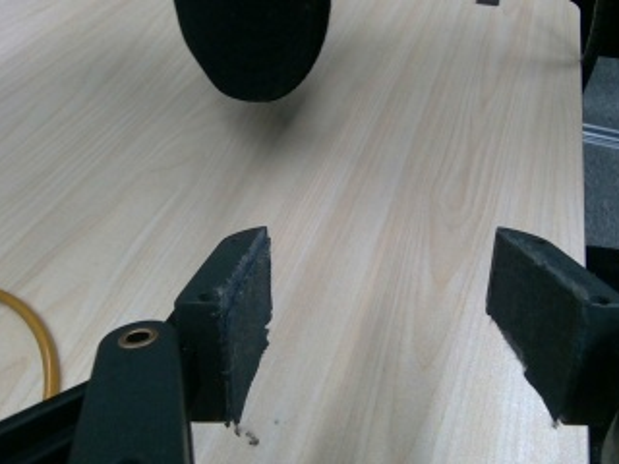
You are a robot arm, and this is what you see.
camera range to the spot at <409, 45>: 34 centimetres
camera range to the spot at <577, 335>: 7 centimetres
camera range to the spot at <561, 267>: 8 centimetres
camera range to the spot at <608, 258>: 29 centimetres
